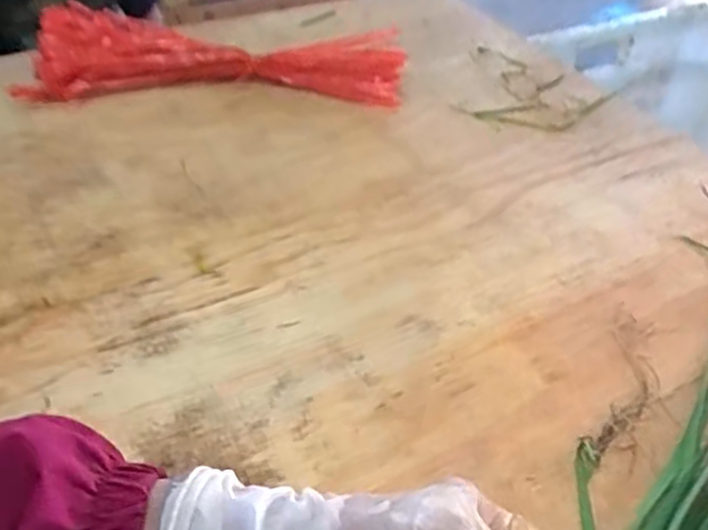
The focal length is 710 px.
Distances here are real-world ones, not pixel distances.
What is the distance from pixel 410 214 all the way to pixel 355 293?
101 mm

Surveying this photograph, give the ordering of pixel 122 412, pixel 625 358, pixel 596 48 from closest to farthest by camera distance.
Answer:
pixel 122 412 → pixel 625 358 → pixel 596 48

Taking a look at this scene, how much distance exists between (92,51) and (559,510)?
544 mm

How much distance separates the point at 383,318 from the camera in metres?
0.459

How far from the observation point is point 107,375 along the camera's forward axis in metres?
0.405

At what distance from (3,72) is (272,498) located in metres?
0.564

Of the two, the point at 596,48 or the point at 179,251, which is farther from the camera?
the point at 596,48

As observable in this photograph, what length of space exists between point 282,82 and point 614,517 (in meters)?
0.498

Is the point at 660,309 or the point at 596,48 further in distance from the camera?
the point at 596,48

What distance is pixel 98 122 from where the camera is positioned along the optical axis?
61.0cm

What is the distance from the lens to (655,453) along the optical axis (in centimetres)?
38.9

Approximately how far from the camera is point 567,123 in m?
0.658

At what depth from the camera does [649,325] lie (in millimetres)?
464

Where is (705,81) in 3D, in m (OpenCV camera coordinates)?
(0.528, -0.275, 1.083)

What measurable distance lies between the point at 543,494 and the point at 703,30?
914mm

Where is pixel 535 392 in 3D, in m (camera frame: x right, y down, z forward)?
(0.107, 0.075, 0.418)

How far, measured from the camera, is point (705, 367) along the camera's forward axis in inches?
17.20

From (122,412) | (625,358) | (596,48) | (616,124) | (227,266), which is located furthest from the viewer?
(596,48)

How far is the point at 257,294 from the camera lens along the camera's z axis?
18.40 inches

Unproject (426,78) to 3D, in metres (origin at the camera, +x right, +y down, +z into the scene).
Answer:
(0.071, -0.183, 0.702)

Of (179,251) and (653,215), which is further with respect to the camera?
(653,215)

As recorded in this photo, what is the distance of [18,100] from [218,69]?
181mm

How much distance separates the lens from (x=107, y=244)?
493 millimetres
